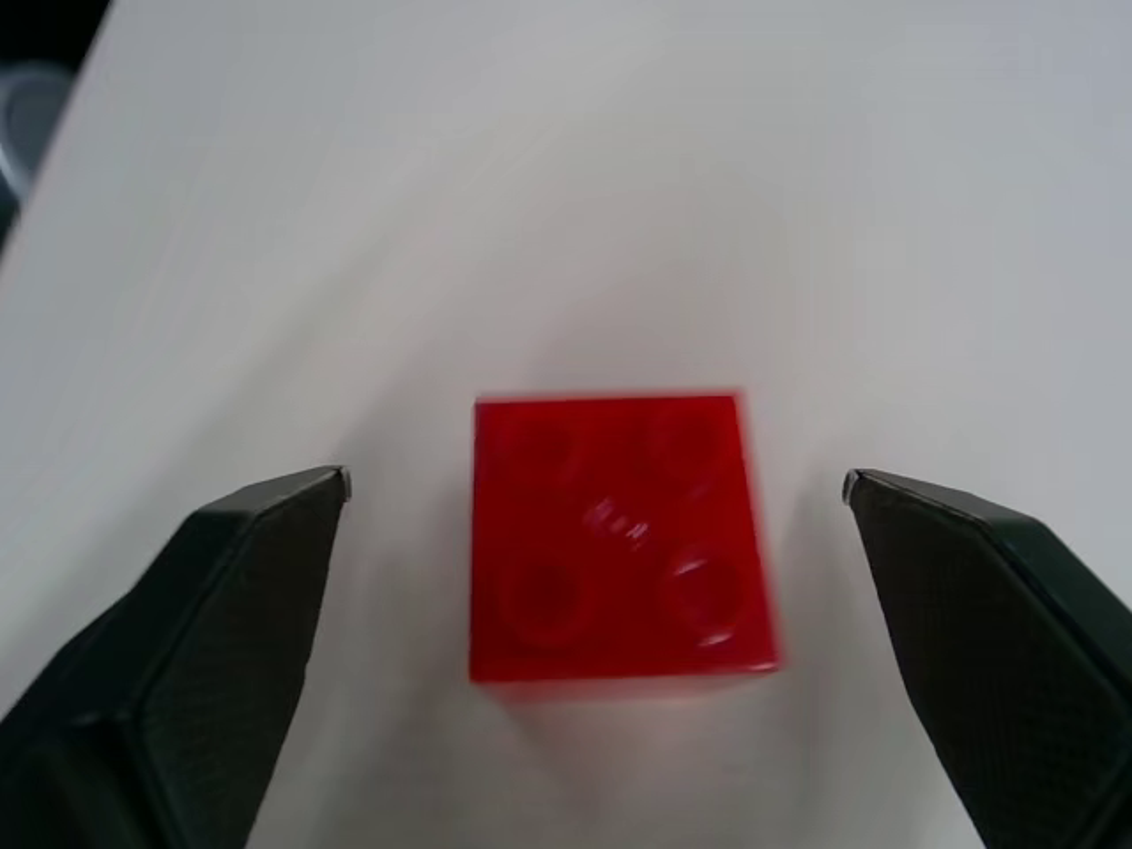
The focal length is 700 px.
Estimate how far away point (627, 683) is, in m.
0.078
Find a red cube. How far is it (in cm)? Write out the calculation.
Location: (619, 565)
Edges: (473, 541), (756, 535)
Apparent size = sqrt((756 - 473)^2 + (541 - 535)^2) = 283 px
Physical size ≈ 3.2 cm
Distance = focal length * physical size / apparent size = 700 * 3.2 / 283 = 7.9 cm
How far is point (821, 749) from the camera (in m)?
0.091
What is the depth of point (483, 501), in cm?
8.1
